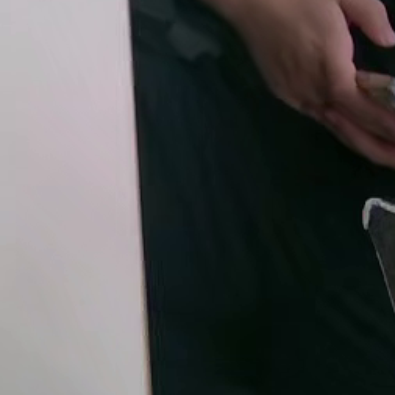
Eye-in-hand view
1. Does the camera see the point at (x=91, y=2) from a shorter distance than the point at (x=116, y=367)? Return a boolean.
False
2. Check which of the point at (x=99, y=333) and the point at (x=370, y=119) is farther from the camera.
The point at (x=370, y=119)
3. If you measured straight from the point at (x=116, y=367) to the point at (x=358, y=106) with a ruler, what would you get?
About 35.7 centimeters
